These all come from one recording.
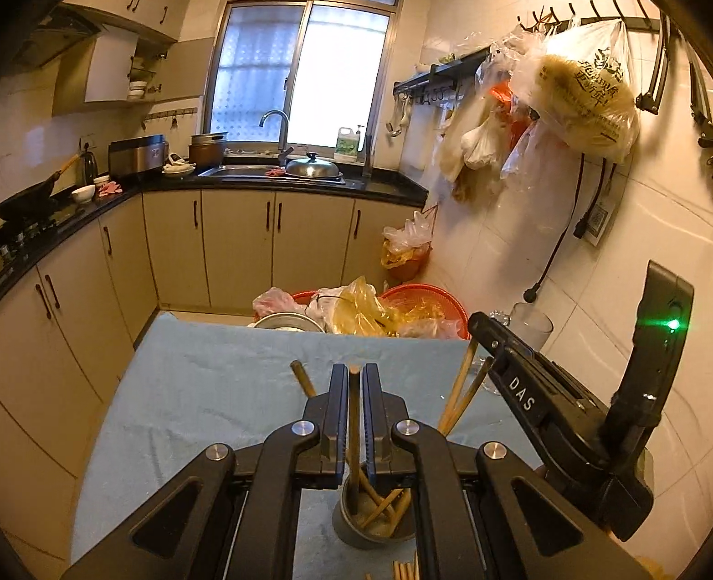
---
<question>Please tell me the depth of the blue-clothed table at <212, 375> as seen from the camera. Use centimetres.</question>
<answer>35.8</answer>
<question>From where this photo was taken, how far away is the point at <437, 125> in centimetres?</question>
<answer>112.8</answer>
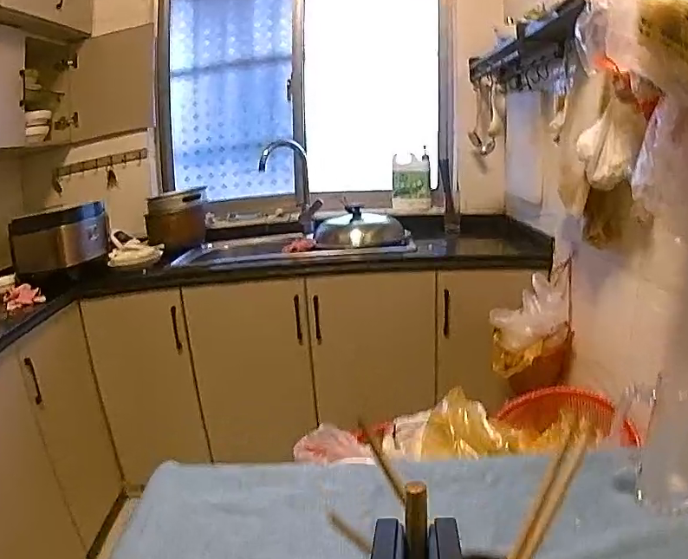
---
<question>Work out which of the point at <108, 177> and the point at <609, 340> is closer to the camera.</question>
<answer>point at <609, 340></answer>
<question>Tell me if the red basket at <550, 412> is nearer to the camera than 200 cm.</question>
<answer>yes</answer>
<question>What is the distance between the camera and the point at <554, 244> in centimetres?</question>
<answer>144.6</answer>
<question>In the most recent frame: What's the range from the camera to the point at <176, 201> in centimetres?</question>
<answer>179.9</answer>
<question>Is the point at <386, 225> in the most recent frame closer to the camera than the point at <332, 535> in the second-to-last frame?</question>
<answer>no</answer>
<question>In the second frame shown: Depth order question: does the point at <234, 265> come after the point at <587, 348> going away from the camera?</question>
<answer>yes</answer>
